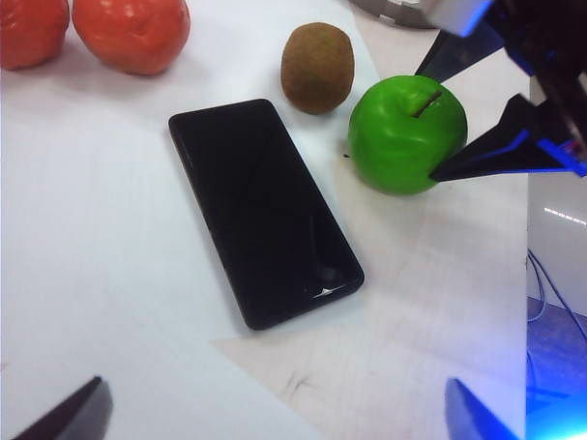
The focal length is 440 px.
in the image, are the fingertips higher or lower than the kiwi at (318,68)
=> lower
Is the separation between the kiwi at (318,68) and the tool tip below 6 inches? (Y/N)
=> N
